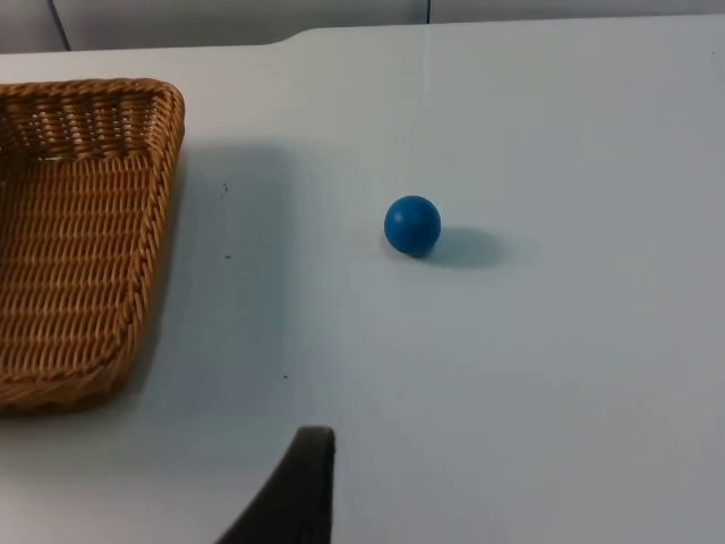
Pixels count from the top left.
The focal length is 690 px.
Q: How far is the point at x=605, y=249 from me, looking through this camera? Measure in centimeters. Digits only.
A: 52.3
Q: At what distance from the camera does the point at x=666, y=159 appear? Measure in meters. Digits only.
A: 0.588
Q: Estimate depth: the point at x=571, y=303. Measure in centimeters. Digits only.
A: 49.1
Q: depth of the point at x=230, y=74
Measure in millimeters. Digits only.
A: 692
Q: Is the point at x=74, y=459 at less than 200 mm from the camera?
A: no
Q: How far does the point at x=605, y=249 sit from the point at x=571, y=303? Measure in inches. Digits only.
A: 2.4
